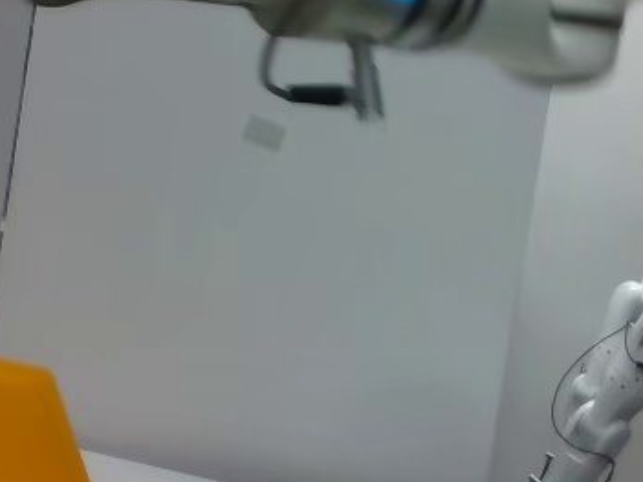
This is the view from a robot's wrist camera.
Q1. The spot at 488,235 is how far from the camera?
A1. 820 millimeters.

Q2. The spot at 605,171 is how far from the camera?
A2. 2479 millimeters.

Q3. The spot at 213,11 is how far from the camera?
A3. 829 millimeters.

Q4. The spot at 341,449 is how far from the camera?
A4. 837 millimeters.

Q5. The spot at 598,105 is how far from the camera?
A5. 2470 millimeters.

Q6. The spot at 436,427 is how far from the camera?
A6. 831 millimeters.

